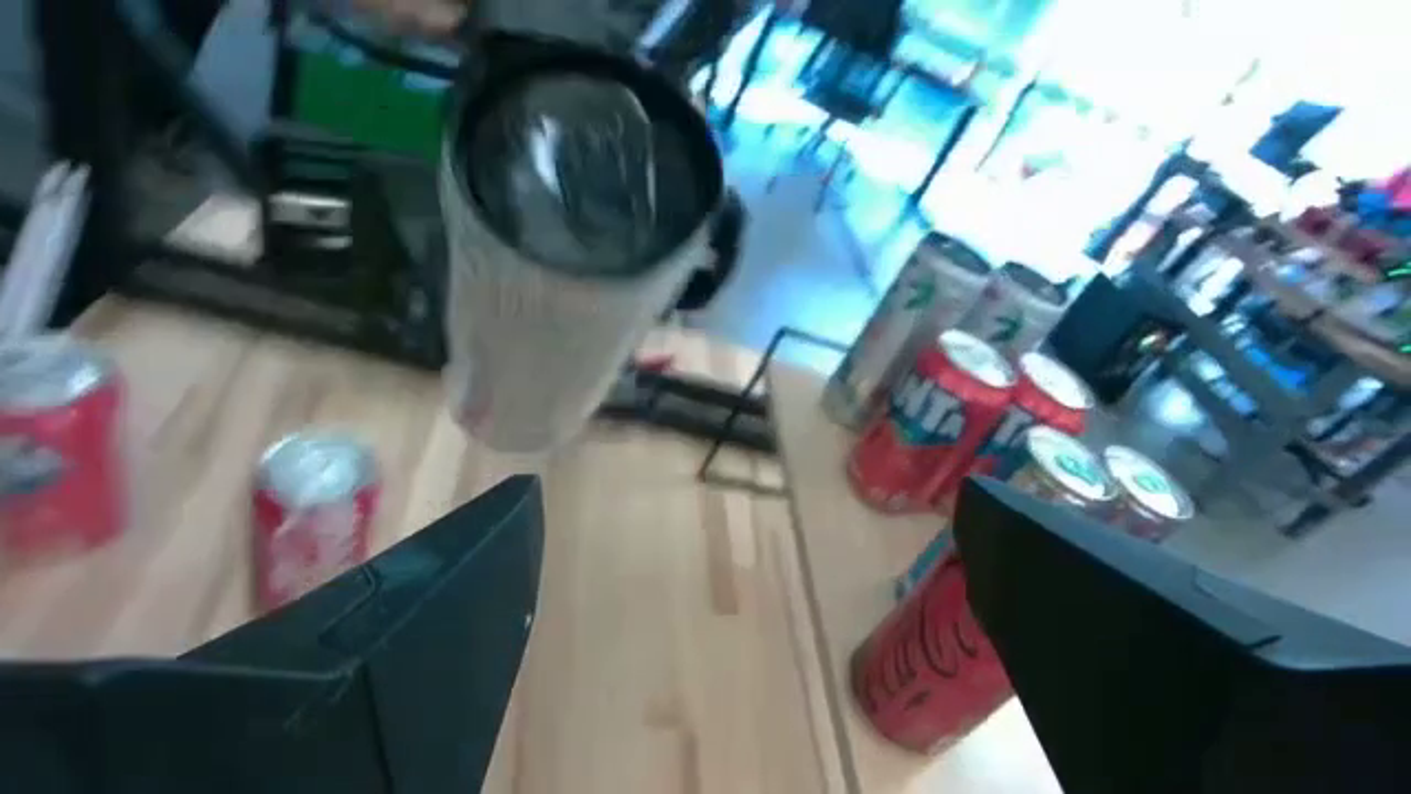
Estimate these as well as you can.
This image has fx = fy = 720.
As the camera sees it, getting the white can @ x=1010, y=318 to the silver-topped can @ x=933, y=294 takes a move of 2 inches left, 1 inch up and 0 inches back.
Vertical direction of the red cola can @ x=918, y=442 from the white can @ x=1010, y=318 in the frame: down
